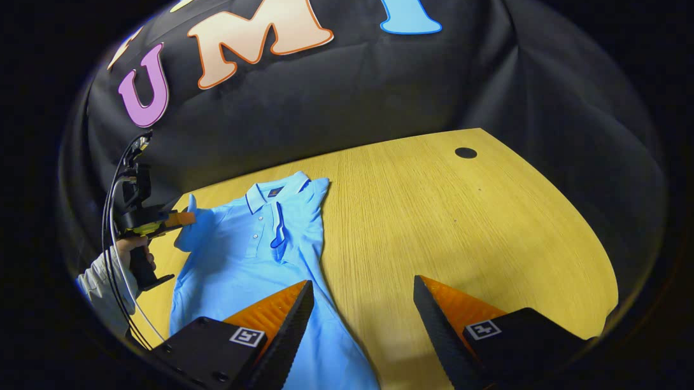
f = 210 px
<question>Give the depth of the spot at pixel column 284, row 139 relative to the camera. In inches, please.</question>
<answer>20.6in</answer>
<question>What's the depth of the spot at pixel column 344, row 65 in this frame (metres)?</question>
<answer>0.390m</answer>
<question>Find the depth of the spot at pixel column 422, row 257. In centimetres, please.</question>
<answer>25.7cm</answer>
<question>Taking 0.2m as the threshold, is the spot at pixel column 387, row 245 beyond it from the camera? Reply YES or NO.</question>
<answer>YES</answer>
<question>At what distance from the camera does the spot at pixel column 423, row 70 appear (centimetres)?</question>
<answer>39.9cm</answer>
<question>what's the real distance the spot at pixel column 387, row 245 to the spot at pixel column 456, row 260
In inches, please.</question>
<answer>4.1in</answer>
